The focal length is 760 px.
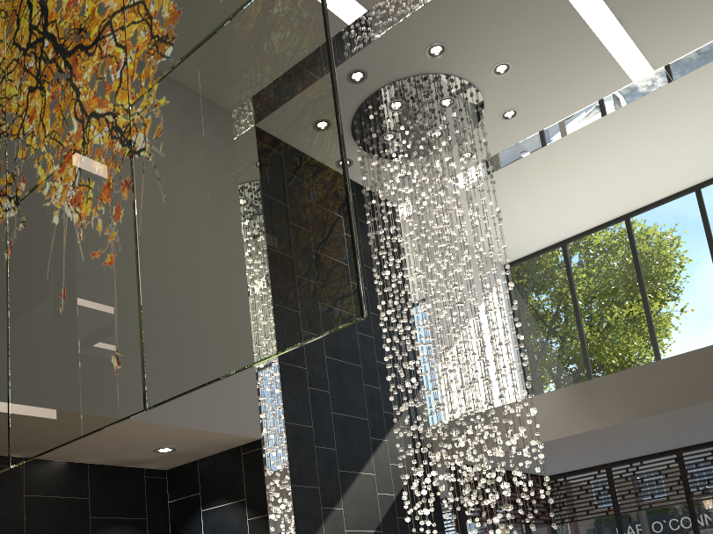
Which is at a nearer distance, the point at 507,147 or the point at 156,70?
the point at 156,70

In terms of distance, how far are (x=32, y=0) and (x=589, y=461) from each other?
8681 mm

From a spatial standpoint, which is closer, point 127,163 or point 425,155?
point 127,163

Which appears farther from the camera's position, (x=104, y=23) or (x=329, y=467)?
(x=329, y=467)

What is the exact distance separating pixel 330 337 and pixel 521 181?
10.8 ft

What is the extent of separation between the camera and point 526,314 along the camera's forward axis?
10.9 meters

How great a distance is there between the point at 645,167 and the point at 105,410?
9.06 meters

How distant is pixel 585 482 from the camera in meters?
9.60

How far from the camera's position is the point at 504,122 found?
27.0 feet

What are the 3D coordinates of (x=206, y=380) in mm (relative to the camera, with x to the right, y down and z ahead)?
(-222, 166, 1105)

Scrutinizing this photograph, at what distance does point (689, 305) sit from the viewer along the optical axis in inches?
375

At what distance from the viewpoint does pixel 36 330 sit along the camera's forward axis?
57.8 inches

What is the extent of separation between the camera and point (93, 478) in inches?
244

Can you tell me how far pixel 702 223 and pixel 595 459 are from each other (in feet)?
10.3

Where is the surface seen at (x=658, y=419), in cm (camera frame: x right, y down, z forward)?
(291, 146, 729)

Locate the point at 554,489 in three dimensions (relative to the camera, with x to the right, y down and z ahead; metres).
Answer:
(2.64, 2.93, 9.82)

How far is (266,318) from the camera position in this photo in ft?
3.46

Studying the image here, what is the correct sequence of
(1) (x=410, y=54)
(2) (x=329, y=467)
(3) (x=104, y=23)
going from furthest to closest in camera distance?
(1) (x=410, y=54)
(2) (x=329, y=467)
(3) (x=104, y=23)

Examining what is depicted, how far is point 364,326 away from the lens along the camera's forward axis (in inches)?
312

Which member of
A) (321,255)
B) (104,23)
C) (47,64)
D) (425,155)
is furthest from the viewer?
(425,155)

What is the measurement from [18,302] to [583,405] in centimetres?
681

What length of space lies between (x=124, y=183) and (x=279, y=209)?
42 centimetres

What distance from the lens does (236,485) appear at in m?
6.18
